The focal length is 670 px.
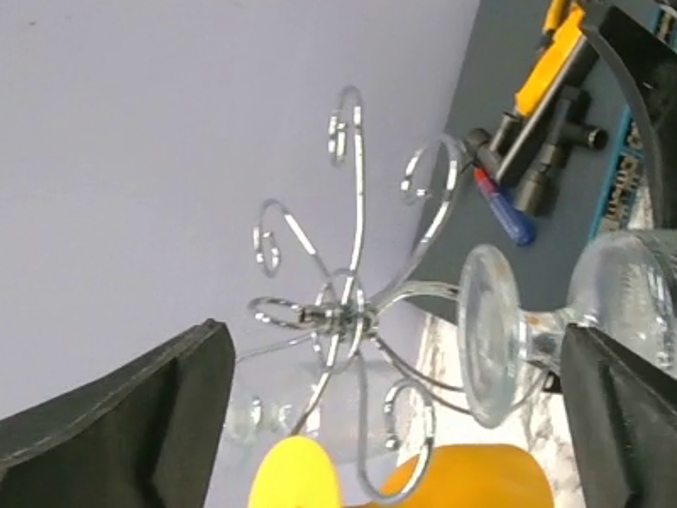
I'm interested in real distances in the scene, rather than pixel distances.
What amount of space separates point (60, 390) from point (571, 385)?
658 mm

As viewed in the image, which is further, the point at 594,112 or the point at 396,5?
the point at 396,5

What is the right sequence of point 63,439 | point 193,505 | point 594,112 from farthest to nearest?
point 594,112, point 193,505, point 63,439

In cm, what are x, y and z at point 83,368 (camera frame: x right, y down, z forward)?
(-25.4, 11.5, 70.4)

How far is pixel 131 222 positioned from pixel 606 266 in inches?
23.02

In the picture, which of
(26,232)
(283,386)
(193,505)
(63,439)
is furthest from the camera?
(26,232)

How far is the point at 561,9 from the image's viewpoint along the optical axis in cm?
65.5

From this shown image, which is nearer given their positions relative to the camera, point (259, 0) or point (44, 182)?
point (44, 182)

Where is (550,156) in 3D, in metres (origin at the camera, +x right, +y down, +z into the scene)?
(0.201, -0.092, 0.610)

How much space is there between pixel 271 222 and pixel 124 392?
2.182 feet

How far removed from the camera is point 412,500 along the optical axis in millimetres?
352

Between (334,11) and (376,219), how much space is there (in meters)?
0.246

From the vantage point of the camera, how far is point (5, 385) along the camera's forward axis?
2.224ft

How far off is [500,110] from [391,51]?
0.160 metres

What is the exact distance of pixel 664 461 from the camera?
8.3 centimetres

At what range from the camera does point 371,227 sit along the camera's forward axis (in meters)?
0.816

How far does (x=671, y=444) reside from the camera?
0.081 m

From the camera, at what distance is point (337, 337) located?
1.178 feet

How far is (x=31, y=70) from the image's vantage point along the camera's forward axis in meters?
0.654

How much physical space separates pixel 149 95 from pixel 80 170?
100mm

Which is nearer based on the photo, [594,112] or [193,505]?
[193,505]

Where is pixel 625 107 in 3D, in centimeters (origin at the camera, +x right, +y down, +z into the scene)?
(25.4, -13.0, 56.1)

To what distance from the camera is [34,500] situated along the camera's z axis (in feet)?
0.255
